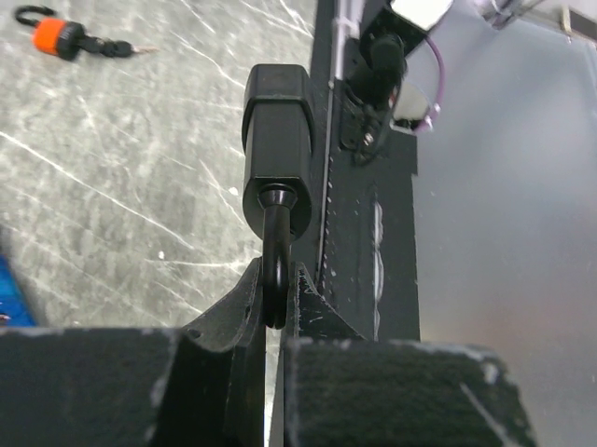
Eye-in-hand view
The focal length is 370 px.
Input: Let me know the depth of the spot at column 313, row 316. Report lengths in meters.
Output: 0.088
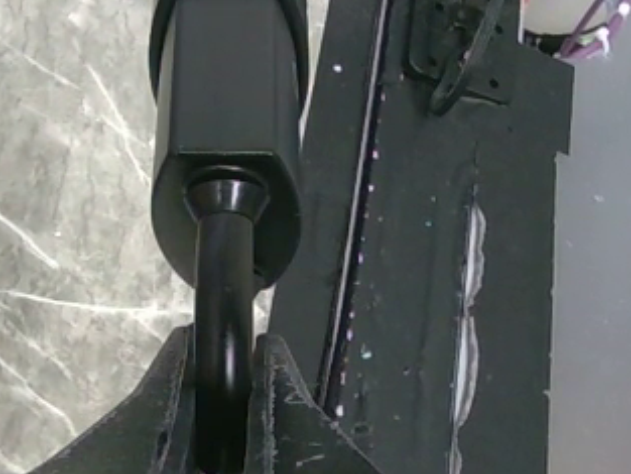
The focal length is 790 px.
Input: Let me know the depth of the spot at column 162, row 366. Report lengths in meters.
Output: 0.116
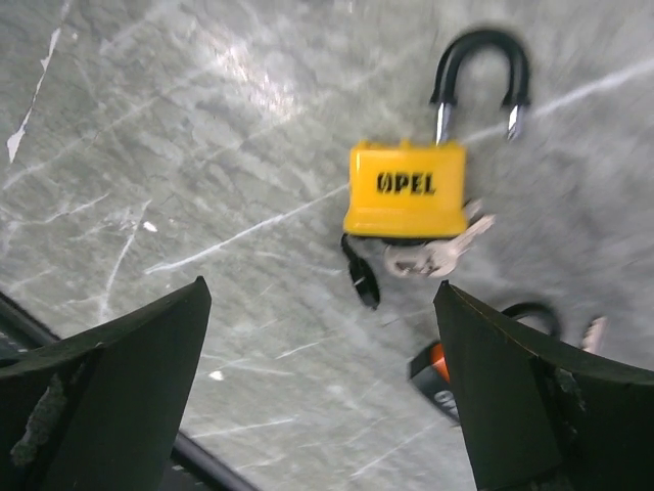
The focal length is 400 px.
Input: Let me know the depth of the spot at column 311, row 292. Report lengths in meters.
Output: 0.216
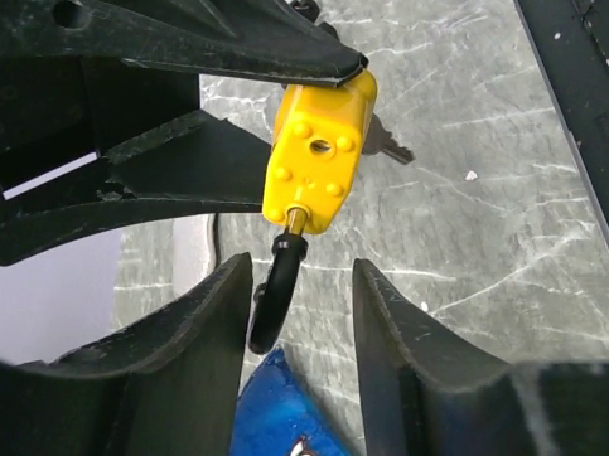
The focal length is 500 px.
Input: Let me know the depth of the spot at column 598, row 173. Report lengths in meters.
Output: 0.308
